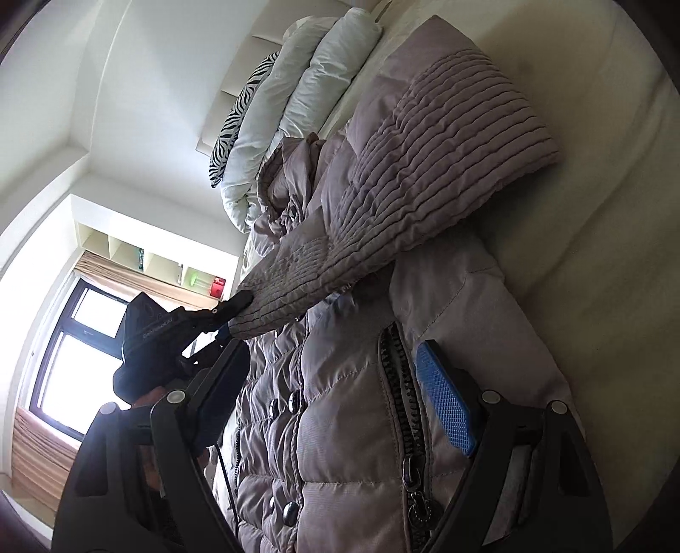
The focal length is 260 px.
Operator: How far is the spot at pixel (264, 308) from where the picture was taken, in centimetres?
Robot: 20.4 centimetres
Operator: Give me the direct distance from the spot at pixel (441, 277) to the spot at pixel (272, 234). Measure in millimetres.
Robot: 425 millimetres
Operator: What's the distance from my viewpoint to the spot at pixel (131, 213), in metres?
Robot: 1.721 metres
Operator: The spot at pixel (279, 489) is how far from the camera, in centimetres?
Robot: 19.5 centimetres
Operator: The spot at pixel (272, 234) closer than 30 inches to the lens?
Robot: yep
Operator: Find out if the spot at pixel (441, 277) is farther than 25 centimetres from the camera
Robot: nope
